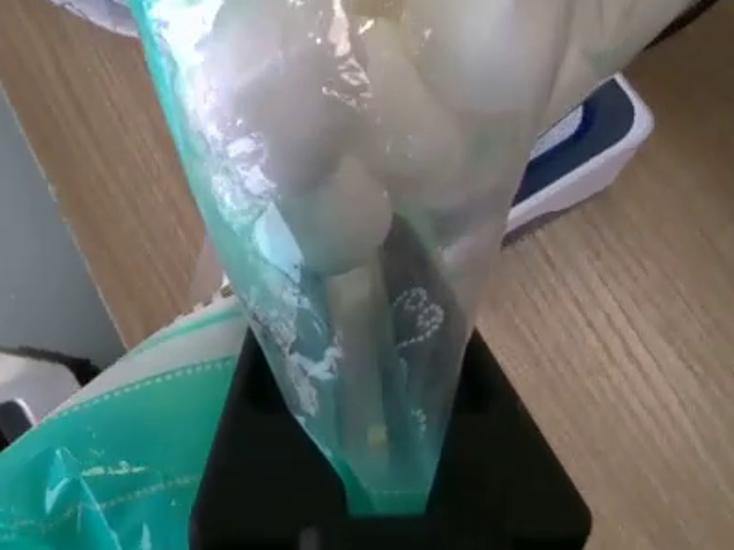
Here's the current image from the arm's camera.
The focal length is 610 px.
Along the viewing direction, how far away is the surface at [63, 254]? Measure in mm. Somewhere near 1097 mm.
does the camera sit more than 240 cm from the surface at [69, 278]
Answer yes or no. No.
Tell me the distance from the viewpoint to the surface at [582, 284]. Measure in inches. About 10.9 in from the camera.
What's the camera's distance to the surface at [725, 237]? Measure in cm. 27.7 cm, roughly.
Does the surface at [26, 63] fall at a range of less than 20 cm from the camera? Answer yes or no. No.
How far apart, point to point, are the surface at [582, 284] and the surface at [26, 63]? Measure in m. They're about 0.317 m apart.
